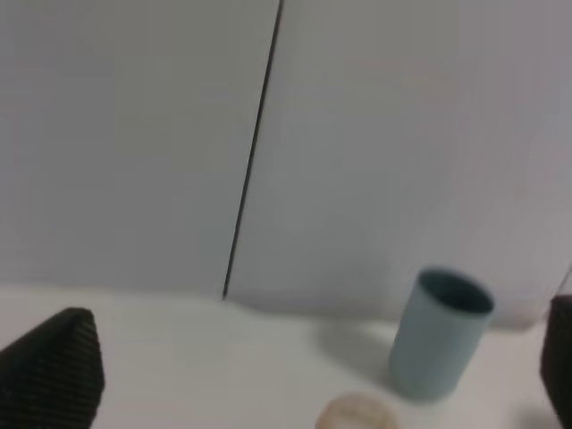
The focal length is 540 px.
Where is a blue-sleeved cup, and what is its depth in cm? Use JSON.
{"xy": [445, 317], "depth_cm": 45.5}
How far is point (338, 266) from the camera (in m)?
0.564
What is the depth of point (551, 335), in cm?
12.1
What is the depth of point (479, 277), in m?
0.608
